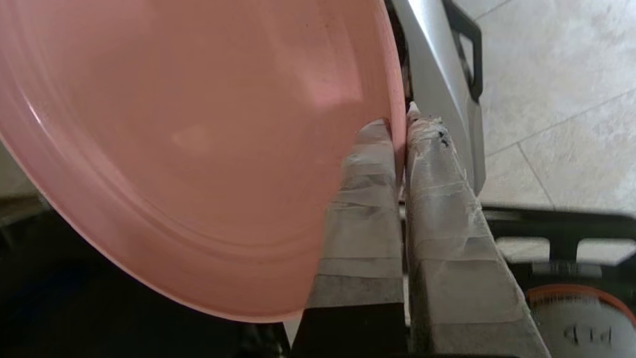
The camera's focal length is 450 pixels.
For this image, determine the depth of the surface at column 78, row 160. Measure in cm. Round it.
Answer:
21 centimeters
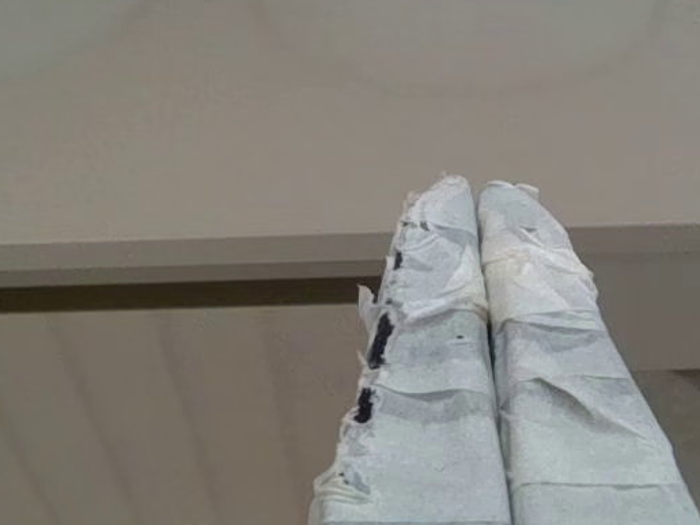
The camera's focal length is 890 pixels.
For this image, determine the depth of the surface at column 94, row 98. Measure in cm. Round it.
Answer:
42 centimeters
